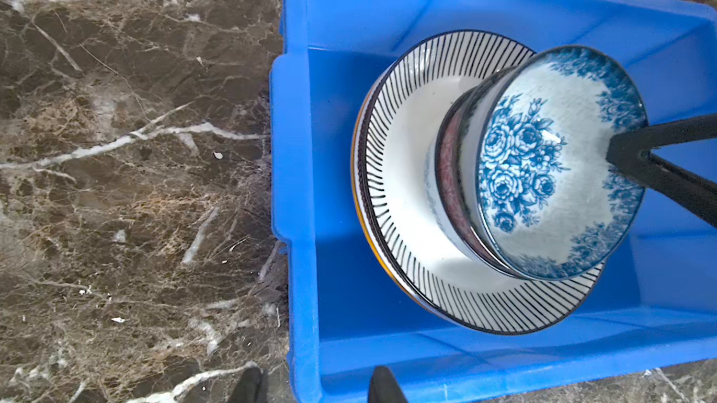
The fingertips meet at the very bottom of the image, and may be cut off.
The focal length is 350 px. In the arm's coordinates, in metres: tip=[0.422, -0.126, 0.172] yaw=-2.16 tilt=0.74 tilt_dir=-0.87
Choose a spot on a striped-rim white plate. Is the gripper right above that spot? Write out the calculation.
Striped-rim white plate: pixel (405, 179)
Going straight down, the gripper lands at: (256, 324)
Gap right in the image ≈ 0.100 m
Gap up in the image ≈ 0.093 m
Image right, in the arm's axes = (cos(yaw), sin(yaw)) = (cos(-2.16), sin(-2.16)) = (-0.556, -0.831)
Image up, in the arm's axes = (-sin(yaw), cos(yaw)) = (0.831, -0.556)
Move = gap right × image right + gap up × image up = 0.100 × (-0.556, -0.831) + 0.093 × (0.831, -0.556) = (0.022, -0.135) m
New position = tip + move = (0.422, -0.126) + (0.022, -0.135) = (0.444, -0.261) m
Length of the move = √(0.022² + (-0.135)²) = 0.137 m
Lined up (within 0.02 m)? 0.137 ≥ 0.02, so no
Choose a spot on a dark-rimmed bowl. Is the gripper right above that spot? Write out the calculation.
Dark-rimmed bowl: pixel (448, 179)
Going straight down, the gripper lands at: (256, 324)
Gap right in the image ≈ 0.094 m
Gap up in the image ≈ 0.077 m
Image right, in the arm's axes = (cos(yaw), sin(yaw)) = (cos(-2.16), sin(-2.16)) = (-0.556, -0.831)
Image up, in the arm's axes = (-sin(yaw), cos(yaw)) = (0.831, -0.556)
Move = gap right × image right + gap up × image up = 0.094 × (-0.556, -0.831) + 0.077 × (0.831, -0.556) = (0.012, -0.121) m
New position = tip + move = (0.422, -0.126) + (0.012, -0.121) = (0.434, -0.247) m
Length of the move = √(0.012² + (-0.121)²) = 0.122 m
Lined up (within 0.02 m)? 0.122 ≥ 0.02, so no
